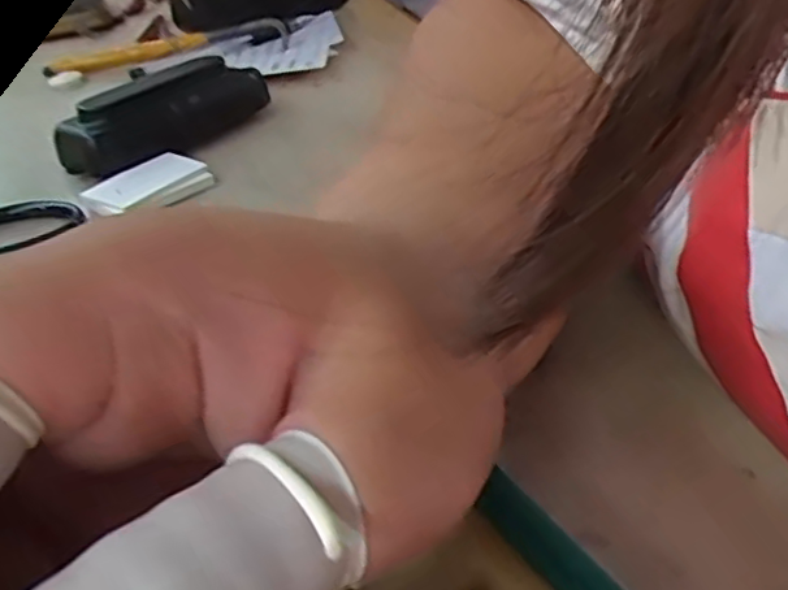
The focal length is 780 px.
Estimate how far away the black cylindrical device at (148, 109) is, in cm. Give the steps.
Opposite edges: (55, 148), (264, 81)
True span ≈ 10.9 cm
Apparent span = √((264 − 55)² + (148 − 81)²) = 219 px
Depth = focal length × true span / apparent span = 780 × 10.9 / 219 = 38.8 cm
